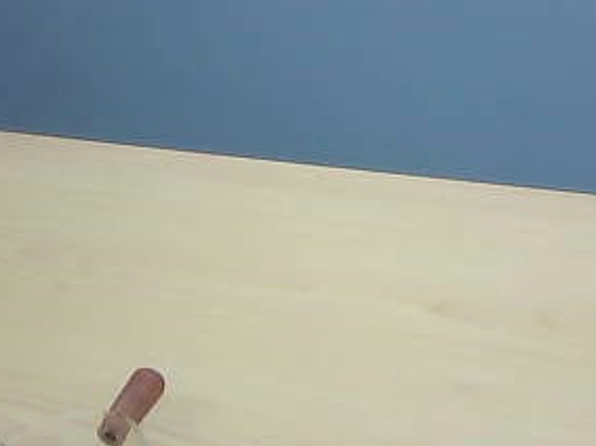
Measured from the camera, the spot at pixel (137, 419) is 47.8 cm away.
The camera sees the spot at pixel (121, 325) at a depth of 61.6 cm.
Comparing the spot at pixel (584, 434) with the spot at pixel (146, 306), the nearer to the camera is the spot at pixel (584, 434).
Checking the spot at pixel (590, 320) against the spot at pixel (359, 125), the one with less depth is the spot at pixel (590, 320).
